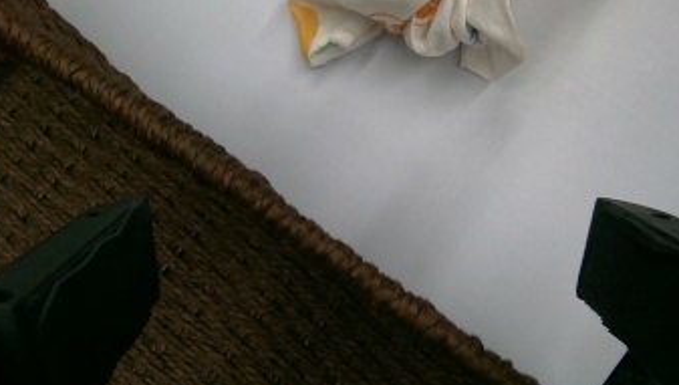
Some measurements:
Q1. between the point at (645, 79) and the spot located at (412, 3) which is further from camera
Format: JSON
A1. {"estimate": "point at (645, 79)"}

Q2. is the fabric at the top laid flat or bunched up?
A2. Bunched up

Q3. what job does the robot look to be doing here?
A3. It looks like it's moving cloth into or out of a basket.

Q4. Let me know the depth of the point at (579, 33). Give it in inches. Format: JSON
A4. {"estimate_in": 9}

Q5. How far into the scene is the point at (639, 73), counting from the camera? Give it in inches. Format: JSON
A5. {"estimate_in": 9}

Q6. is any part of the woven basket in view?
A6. Yes, at the lower left

